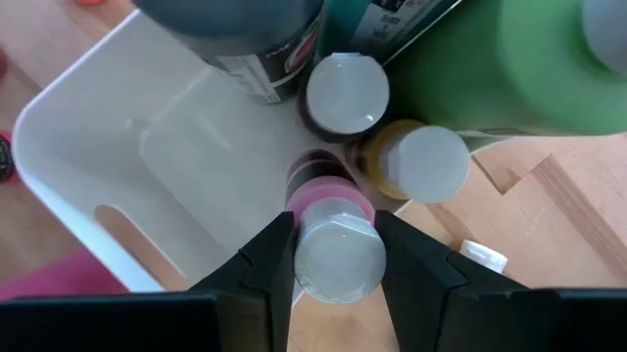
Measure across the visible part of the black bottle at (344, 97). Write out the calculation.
Real size ≈ 2.7 cm
Edges: (314, 67), (372, 125)
Apparent size = √((372 - 314)² + (125 - 67)²) = 82 px
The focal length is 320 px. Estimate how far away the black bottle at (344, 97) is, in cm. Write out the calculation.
Depth = focal length · real size / apparent size = 320 · 2.7 / 82 = 10.5 cm
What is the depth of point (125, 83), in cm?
14.4
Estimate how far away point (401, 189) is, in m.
0.109
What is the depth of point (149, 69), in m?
0.148
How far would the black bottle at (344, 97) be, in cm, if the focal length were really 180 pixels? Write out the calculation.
Depth = focal length · real size / apparent size = 180 · 2.7 / 82 = 5.9 cm
